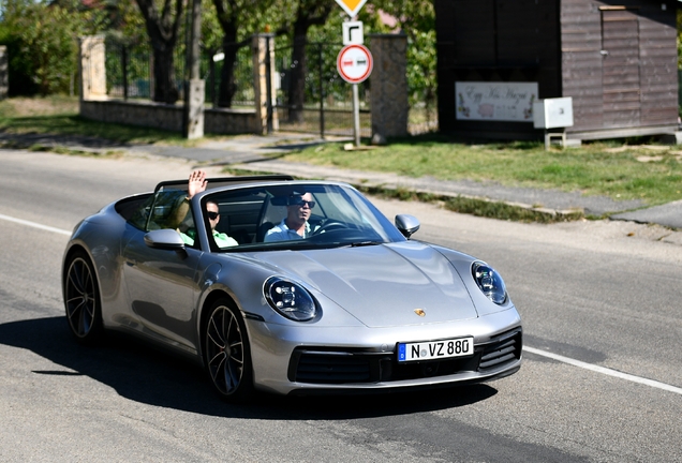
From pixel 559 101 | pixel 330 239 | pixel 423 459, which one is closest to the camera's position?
pixel 423 459

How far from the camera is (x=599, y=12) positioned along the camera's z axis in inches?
878

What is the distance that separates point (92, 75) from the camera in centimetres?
3409

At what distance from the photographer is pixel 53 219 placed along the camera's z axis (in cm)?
1509

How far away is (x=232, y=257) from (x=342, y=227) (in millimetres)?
957

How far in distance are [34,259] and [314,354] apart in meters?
6.73

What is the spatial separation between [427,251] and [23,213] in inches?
393

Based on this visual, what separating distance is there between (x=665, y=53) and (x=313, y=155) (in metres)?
7.80

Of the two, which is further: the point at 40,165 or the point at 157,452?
the point at 40,165

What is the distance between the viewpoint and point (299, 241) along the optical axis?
711 centimetres

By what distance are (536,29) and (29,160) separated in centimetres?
1119

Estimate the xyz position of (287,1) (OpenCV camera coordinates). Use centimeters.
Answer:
(-141, -612, 2930)

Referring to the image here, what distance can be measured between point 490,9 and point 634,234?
37.3ft

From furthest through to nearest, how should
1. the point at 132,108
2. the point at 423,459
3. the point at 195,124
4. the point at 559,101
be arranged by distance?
the point at 132,108 > the point at 195,124 > the point at 559,101 > the point at 423,459

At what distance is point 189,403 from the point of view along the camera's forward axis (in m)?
6.56

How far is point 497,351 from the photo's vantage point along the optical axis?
6.36 meters

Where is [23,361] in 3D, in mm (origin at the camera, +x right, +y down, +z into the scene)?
(-2243, 919, 7773)

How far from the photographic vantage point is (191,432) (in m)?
5.97

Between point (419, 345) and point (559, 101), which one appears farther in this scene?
point (559, 101)

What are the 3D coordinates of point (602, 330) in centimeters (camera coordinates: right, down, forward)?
(199, 76, 841)

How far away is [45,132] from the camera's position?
29.6 metres

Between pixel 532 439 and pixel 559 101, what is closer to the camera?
pixel 532 439

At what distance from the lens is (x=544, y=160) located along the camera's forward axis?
19.4m
